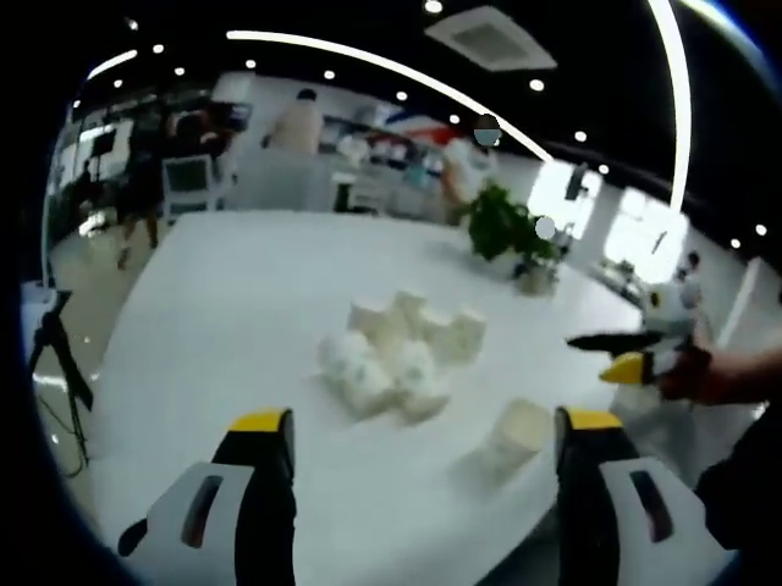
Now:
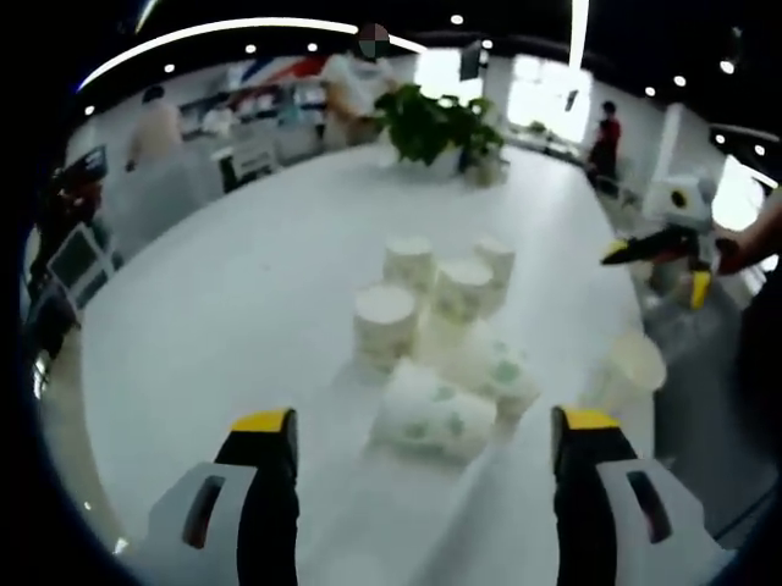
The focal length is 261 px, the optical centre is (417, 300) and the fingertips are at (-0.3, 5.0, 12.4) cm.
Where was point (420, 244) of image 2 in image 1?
[425, 295]
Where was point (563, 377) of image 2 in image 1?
[473, 429]
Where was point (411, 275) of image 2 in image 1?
[404, 307]
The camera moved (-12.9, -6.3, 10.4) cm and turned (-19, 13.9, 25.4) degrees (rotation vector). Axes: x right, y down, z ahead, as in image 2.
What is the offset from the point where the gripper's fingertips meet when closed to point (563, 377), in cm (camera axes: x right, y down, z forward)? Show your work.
Match in image 1: (473, 429)
Lens distortion: too large to triangulate
Depth by eye ~ 25.7 cm
Right of the camera ~ 16.8 cm
Down from the camera ~ 8.9 cm
Offset = (right, down, depth) - fingertips = (16.8, 8.9, 25.7) - (-0.3, 5.0, 12.4) = (17.1, 3.9, 13.3) cm
Between the fingers? no
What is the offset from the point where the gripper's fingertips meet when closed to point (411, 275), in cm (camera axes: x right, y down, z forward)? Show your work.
Match in image 1: (404, 307)
Lens distortion: small
Corrected for the turn = (404, 307) rotated by (19, -13.9, -25.4) degrees = (323, 239)
Parallax in x = 323 - 411 = -88 px
Pixels from centre = 323 - 417 = -94 px
Depth = (focal length * move right - pixels from centre * move ahead) / parallax = (261 * (-12.9) - (-94) * 10.4) / (-88) = (-3366.9 - (-977.6)) / (-88) = -2389.3 / (-88) = 27.2 cm
Right of the camera = (x - centre x) * depth / focal length = (411 - 417) * 27.2 / 261 = -0.6 cm
Down from the camera = (y - centre y) * depth / focal length = (275 - 300) * 27.2 / 261 = -2.6 cm
Offset = (right, down, depth) - fingertips = (-0.6, -2.6, 27.2) - (-0.3, 5.0, 12.4) = (-0.3, -7.6, 14.8) cm
Between the fingers? no
